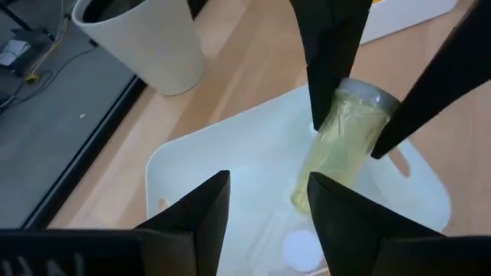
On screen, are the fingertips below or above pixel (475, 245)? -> In the photo, the fingertips are above pixel (475, 245).
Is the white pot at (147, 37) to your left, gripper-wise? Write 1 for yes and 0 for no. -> 1
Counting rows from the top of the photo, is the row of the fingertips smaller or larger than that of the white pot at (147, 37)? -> The row number is larger for the fingertips.
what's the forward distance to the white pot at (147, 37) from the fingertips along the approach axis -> I'd say 209 millimetres.
